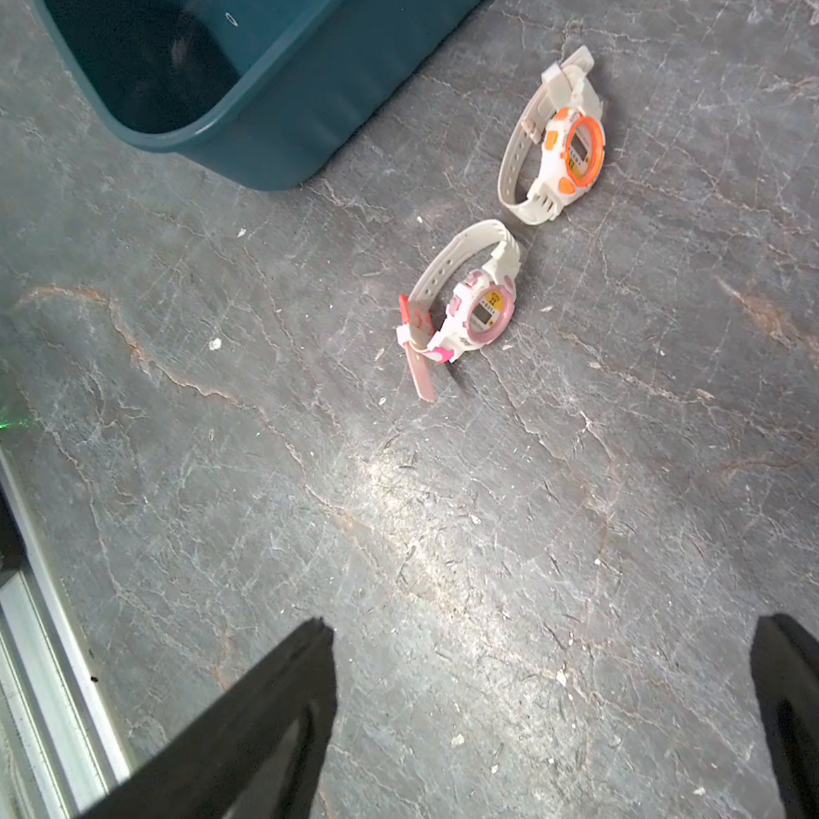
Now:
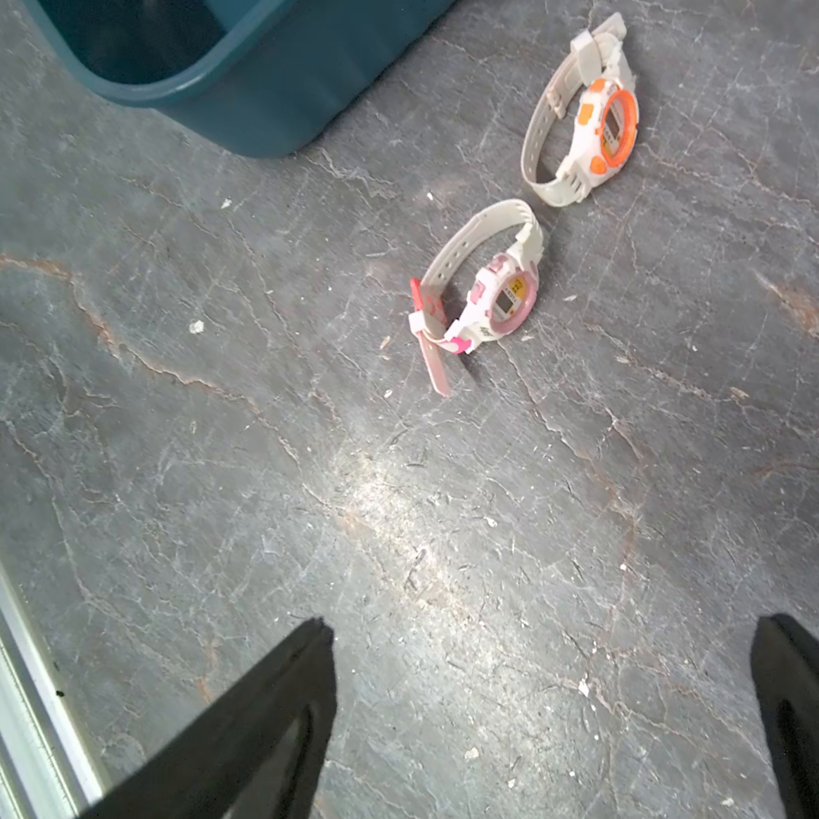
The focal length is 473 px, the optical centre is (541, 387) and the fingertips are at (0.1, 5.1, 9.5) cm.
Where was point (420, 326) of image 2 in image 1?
[407, 338]
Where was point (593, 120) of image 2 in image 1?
[558, 145]
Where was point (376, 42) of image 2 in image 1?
[371, 82]
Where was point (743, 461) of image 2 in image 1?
[709, 459]
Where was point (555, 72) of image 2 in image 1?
[529, 102]
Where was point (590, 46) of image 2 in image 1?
[559, 77]
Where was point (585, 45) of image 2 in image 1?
[554, 77]
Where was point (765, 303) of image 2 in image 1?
[729, 309]
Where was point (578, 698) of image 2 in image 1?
[556, 687]
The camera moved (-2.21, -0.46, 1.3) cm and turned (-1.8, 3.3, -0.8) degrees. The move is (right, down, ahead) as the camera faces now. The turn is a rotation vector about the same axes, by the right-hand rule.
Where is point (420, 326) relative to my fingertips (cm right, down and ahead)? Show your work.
In image 1: (407, 338)
Lens distortion: small
Without the rotation = (407, 338) rotated by (1.8, -3.3, 0.8) degrees = (377, 320)
Parallax in x = 377 − 420 = -43 px
Pixels from centre = 377 − 541 = -164 px
Depth = (focal length × move right − pixels from centre × move ahead) / parallax = (473 × (-2.21) − (-164) × 1.3) / (-43) = (-1045.33 − (-213.2)) / (-43) = -832.13 / (-43) = 19.4 cm
Right of the camera ≈ -5.0 cm
Down from the camera ≈ -2.3 cm
From the fingertips = (right, down, depth) − fingertips = (-5.0, -2.3, 19.4) − (0.1, 5.1, 9.5) = (-5.1, -7.4, 9.9) cm
If I closed now, would that point be between the fingertips? no
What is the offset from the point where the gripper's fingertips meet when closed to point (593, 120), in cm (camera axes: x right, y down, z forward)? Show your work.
In image 1: (558, 145)
Lens distortion: small
Without the rotation = (558, 145) rotated by (1.8, -3.3, 0.8) degrees = (534, 126)
Parallax in x = 534 − 593 = -59 px
Pixels from centre = 534 − 541 = -7 px
Depth = (focal length × move right − pixels from centre × move ahead) / parallax = (473 × (-2.21) − (-7) × 1.3) / (-59) = (-1045.33 − (-9.1)) / (-59) = -1036.23 / (-59) = 17.6 cm
Right of the camera ≈ 2.0 cm
Down from the camera ≈ -9.3 cm
From the fingertips = (right, down, depth) − fingertips = (2.0, -9.3, 17.6) − (0.1, 5.1, 9.5) = (1.9, -14.4, 8.1) cm
If I closed now, would that point be between the fingertips? no
